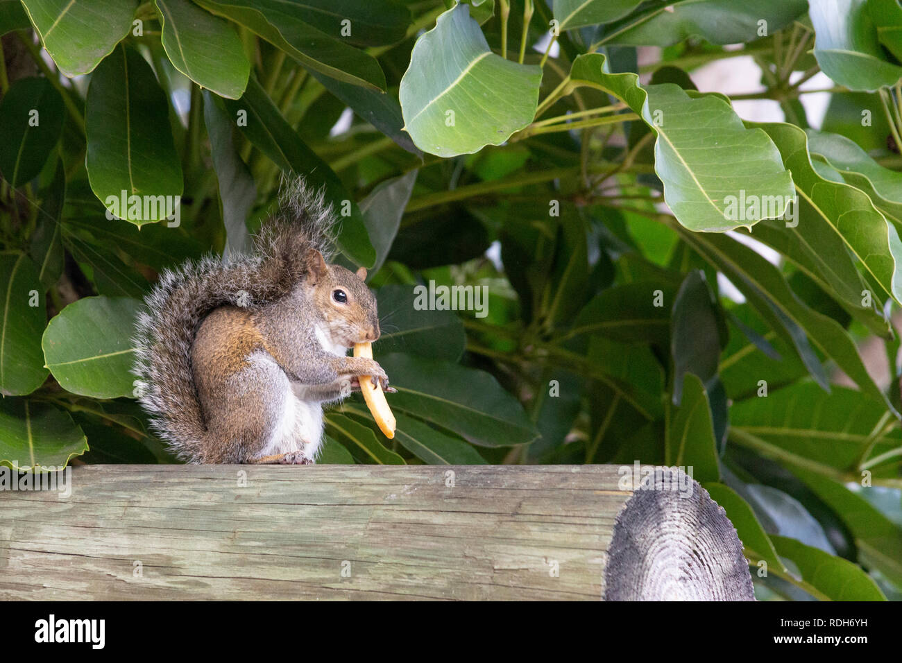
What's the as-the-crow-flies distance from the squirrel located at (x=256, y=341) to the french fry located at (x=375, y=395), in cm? 11.5 cm
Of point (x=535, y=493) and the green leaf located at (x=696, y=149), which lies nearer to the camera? point (x=535, y=493)
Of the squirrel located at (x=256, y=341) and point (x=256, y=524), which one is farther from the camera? the squirrel located at (x=256, y=341)
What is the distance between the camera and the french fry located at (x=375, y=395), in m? 1.082 m
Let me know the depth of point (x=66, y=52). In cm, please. 102.5 cm
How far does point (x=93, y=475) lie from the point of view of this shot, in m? 1.046 m
